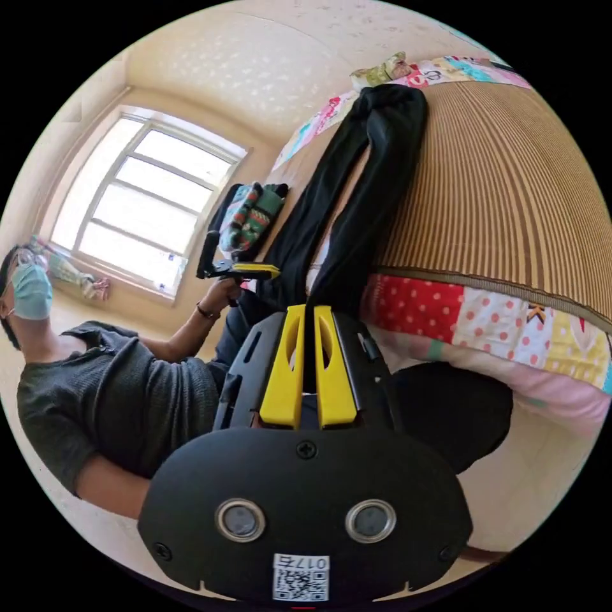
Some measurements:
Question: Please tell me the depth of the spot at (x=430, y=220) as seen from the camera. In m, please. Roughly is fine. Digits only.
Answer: 0.2

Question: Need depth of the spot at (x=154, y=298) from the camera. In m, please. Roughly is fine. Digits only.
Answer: 1.4

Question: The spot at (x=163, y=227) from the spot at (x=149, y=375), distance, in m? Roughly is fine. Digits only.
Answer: 1.9

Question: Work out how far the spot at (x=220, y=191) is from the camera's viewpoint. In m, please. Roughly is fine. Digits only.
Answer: 1.5

